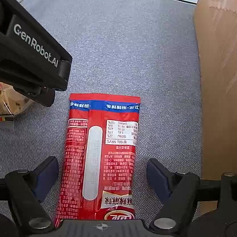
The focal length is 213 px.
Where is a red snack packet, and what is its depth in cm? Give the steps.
Position in the image: (102, 154)
Edge pixels: (64, 156), (134, 160)
Apparent size = √((134 − 64)² + (160 − 156)²) = 70 px
Actual size ≈ 5.5 cm
Depth = focal length × actual size ÷ apparent size = 213 × 5.5 ÷ 70 = 16.7 cm
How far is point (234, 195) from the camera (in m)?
0.075
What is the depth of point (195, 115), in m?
0.191
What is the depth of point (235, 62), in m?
0.130
